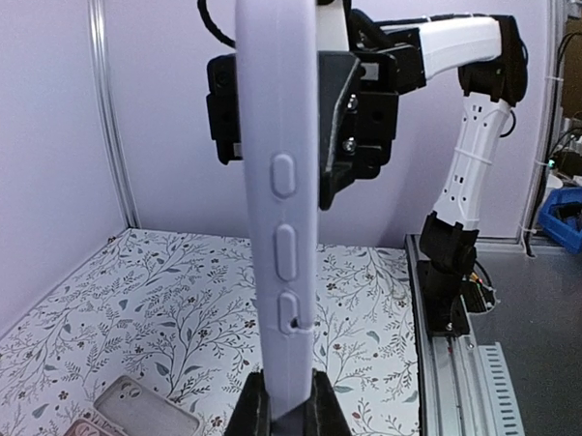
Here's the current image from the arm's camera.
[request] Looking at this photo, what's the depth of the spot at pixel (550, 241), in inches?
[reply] around 25.3 inches
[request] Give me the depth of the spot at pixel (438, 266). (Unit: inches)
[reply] around 19.0 inches
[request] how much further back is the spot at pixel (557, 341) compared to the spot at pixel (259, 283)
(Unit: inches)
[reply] around 12.6 inches
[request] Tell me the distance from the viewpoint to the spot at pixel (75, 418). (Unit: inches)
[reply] around 12.5 inches
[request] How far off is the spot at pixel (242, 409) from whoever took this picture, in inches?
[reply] around 2.8 inches
